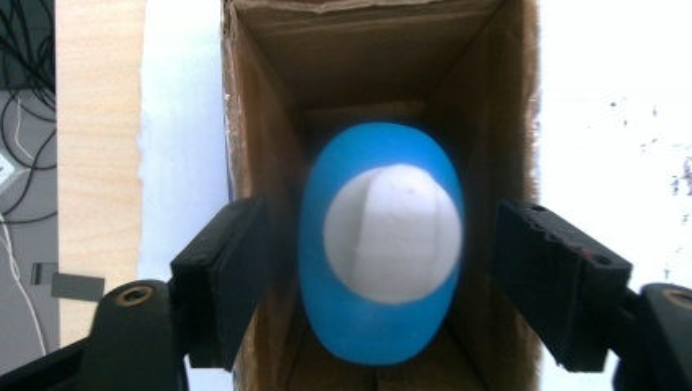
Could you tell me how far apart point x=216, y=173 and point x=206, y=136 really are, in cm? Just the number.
3.1

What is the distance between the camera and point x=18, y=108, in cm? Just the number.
98.4

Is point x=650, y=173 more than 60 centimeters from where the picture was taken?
No.

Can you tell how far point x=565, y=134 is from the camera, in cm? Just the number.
27.3

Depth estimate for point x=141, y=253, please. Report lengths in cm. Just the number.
29.2

